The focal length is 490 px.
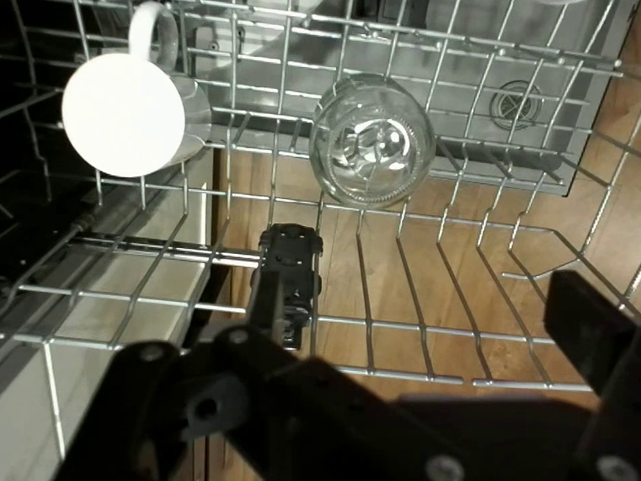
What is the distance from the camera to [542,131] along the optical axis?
44.3cm

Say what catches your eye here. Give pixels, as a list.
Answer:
- kitchen dishwasher rack [420,327]
- upright glass jar [372,142]

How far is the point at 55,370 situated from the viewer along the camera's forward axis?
44.6 cm

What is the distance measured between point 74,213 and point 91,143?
0.142 metres

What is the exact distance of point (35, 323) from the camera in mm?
410

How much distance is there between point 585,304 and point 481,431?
69mm

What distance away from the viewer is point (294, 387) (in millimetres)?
89

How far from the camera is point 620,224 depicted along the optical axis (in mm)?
1141

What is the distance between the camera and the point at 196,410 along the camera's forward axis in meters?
0.113

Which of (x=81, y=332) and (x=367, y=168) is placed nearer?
(x=367, y=168)

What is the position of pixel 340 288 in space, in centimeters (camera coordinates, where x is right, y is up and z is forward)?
(5.4, -12.6, 128.7)

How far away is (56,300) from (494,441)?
0.438 meters

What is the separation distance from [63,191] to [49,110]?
0.259 feet

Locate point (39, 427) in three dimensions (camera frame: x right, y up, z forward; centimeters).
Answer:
(-24.7, -16.4, 43.3)

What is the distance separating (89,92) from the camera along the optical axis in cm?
32.7

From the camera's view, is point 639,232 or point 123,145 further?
point 639,232

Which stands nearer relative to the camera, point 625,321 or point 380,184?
point 625,321

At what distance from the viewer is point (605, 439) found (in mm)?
74
